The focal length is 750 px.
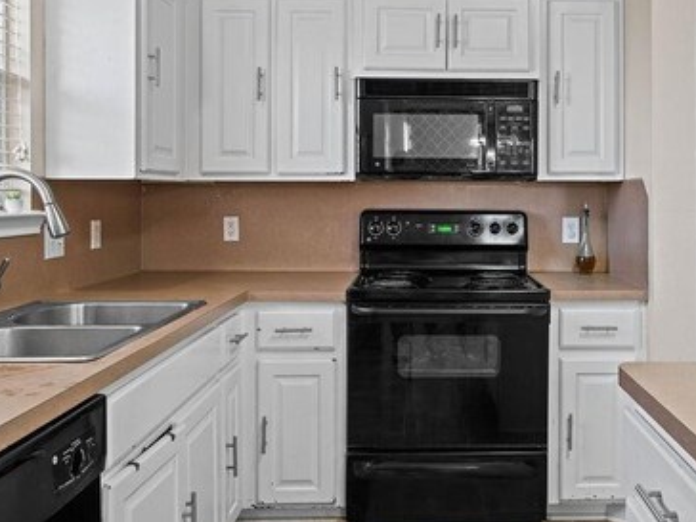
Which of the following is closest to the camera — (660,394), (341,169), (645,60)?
(660,394)

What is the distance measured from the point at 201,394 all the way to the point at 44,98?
114 cm

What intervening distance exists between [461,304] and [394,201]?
2.77 feet

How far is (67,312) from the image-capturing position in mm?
2469

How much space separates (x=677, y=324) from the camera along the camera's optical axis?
8.82 ft

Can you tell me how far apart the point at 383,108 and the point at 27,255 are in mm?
1391

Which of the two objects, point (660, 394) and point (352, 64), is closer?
point (660, 394)

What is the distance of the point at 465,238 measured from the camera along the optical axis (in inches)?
129

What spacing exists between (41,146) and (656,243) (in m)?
2.17

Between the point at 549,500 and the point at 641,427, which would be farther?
the point at 549,500

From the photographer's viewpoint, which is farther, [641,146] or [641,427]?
[641,146]

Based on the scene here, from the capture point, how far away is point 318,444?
2.92 meters

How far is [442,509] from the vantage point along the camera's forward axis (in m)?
2.81

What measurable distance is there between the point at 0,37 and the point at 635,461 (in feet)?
7.25

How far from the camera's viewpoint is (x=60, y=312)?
8.08 feet

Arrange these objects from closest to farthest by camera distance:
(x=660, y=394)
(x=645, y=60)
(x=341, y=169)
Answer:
(x=660, y=394) → (x=645, y=60) → (x=341, y=169)

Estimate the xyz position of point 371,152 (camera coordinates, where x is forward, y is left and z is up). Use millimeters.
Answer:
(3087, -102, 448)

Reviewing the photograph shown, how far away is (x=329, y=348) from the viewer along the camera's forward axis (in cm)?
289

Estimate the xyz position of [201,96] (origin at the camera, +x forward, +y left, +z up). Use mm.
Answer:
(3211, 600, 687)

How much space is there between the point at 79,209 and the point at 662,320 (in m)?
2.22

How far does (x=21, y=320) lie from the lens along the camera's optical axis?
2.28 meters

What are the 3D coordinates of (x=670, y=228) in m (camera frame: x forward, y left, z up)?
(2.65, -1.19, 0.12)

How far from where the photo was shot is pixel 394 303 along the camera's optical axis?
281 cm
